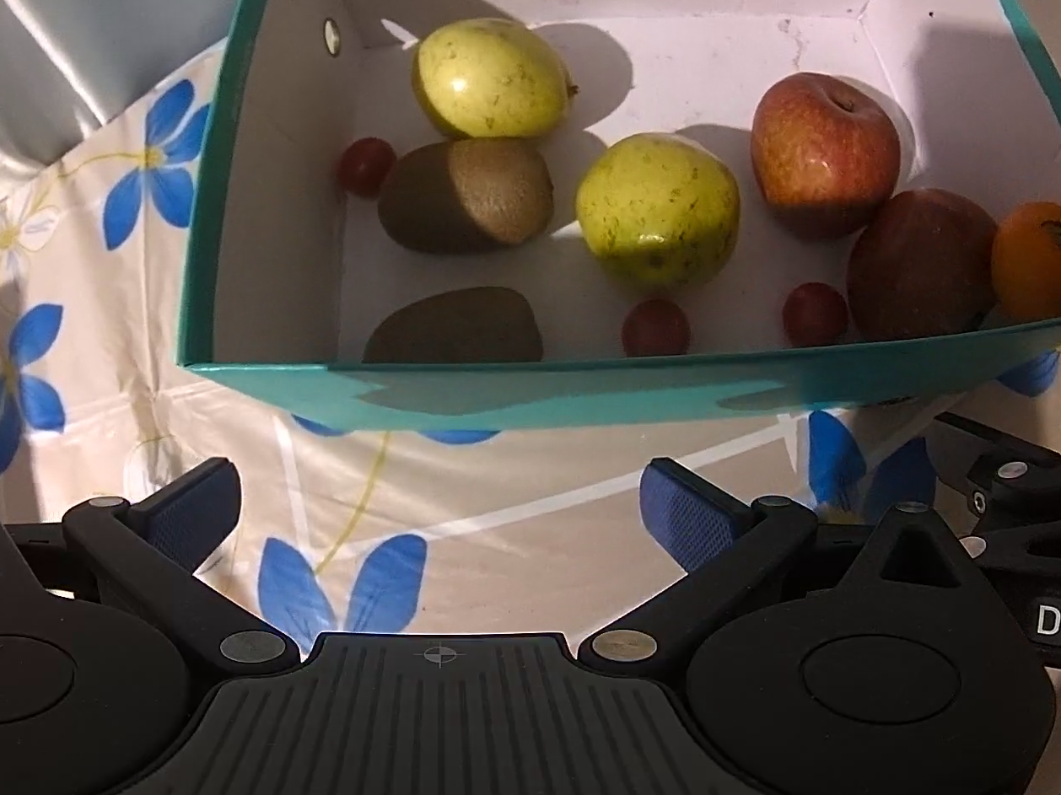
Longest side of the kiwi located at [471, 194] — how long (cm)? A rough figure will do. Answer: 7 centimetres
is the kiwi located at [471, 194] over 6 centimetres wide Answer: no
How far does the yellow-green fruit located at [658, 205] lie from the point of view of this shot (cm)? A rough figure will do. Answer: 19 centimetres
